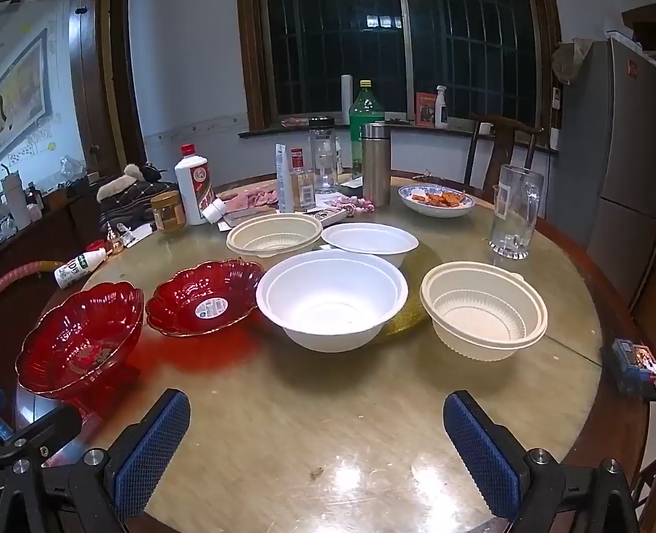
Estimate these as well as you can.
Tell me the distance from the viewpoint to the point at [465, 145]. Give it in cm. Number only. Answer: 155.1
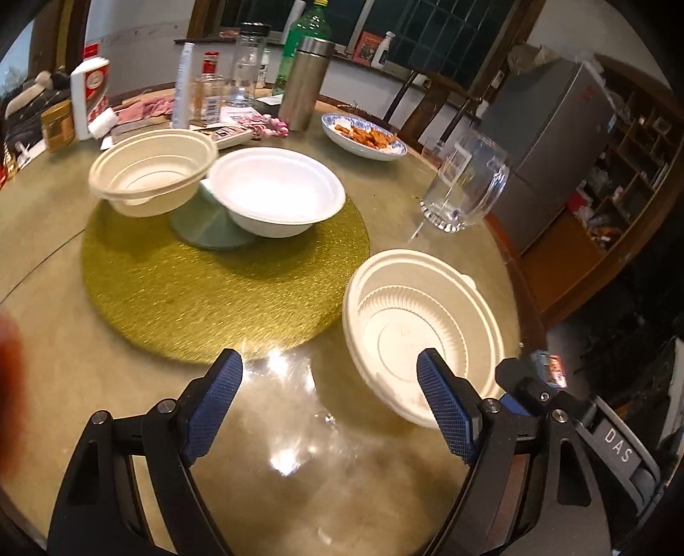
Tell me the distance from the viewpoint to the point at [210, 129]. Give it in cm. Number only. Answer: 36.2
